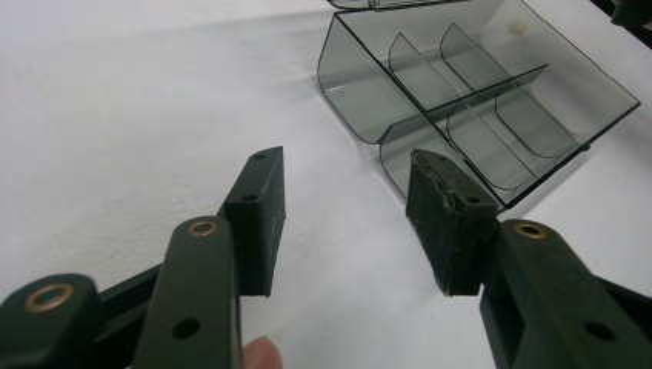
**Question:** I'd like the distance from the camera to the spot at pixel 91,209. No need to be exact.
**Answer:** Depth: 128mm.

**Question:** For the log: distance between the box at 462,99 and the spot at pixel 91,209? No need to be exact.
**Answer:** It comes to 196mm.

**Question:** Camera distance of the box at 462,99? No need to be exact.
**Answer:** Around 199mm.

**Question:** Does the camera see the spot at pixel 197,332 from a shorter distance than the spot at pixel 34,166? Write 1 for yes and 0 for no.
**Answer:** 1

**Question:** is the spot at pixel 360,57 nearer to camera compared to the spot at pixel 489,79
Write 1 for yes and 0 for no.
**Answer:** 1

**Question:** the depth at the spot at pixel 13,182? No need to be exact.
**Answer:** Close to 125mm.

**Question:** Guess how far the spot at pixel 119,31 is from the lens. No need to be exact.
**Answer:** Looks like 178mm.

